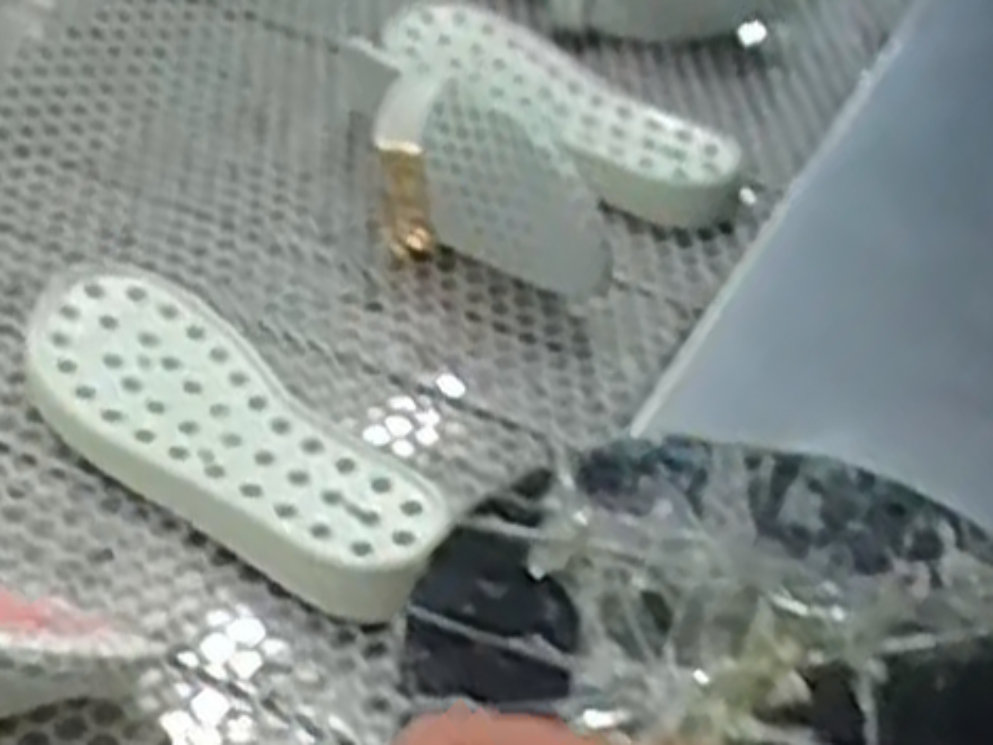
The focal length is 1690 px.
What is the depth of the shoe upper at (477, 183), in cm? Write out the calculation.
Edge pixels: (381, 200), (597, 200)
Physical size ≈ 10.7 cm
Size in the image = 597 − 381 = 216 px
Depth = focal length × physical size / size in the image = 1690 × 10.7 / 216 = 83.7 cm
